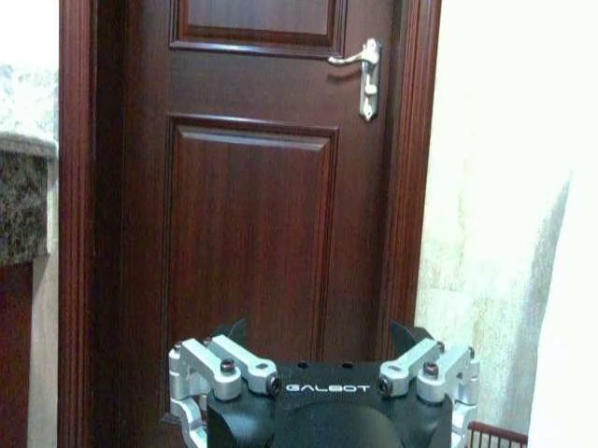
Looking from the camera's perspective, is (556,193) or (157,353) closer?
(556,193)

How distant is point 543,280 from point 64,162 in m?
1.025

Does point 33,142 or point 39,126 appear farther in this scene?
point 39,126

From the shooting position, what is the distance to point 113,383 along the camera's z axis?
78.4 cm

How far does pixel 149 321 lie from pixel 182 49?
527mm

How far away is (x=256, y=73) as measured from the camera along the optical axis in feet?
2.424

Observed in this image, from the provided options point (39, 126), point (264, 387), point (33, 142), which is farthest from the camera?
point (39, 126)

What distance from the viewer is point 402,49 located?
638mm

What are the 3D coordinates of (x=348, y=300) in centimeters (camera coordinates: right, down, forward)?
(11.4, 13.1, 74.4)

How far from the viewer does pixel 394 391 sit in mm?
123

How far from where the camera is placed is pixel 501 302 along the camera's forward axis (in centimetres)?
61.4

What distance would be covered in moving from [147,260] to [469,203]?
30.22 inches

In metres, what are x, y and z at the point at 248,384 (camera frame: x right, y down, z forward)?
(-0.024, 0.052, 0.134)

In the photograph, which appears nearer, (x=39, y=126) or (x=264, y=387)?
(x=264, y=387)

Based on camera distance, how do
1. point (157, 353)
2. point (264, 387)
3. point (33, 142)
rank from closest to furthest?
point (264, 387)
point (33, 142)
point (157, 353)

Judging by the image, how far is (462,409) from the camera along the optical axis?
148mm

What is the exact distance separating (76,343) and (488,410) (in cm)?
90.4

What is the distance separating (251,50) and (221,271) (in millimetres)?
416

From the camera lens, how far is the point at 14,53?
66.7 centimetres

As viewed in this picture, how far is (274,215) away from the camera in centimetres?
75.4

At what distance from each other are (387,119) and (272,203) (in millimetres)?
311

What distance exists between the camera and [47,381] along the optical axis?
0.717 m

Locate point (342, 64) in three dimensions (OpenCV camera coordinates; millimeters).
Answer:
(95, -293, 720)
